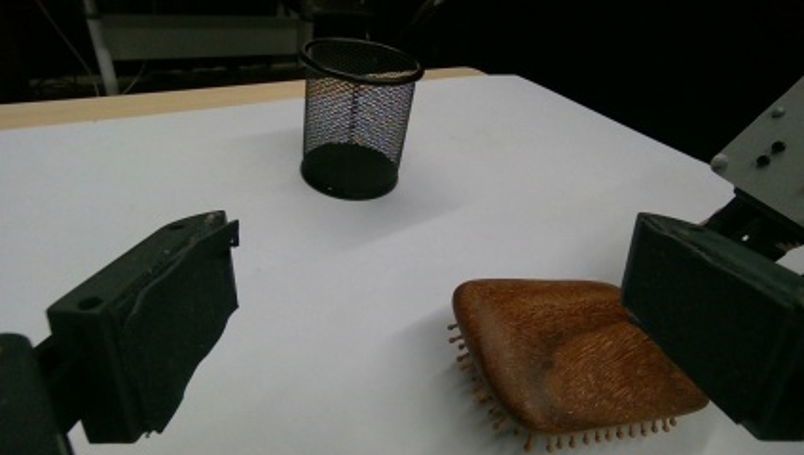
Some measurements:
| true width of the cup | 8 cm. |
